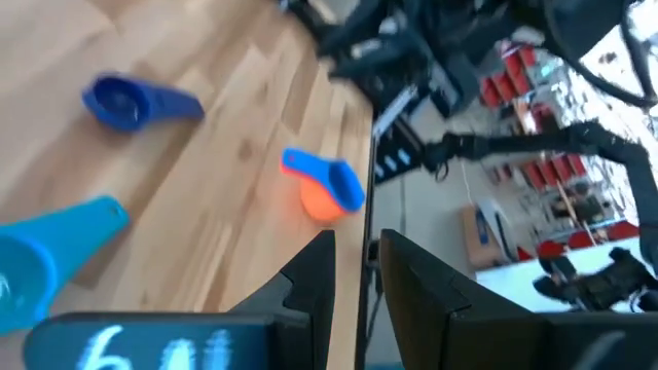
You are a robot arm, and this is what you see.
Query: Please tell me how long the blue cup near (129, 102) is. (in centimetres) Roughly is fine.
Result: 13 cm.
Query: At what distance from the camera does the blue cup near (129, 102) appear? (in centimetres) Roughly is fine.
Result: 32 cm.
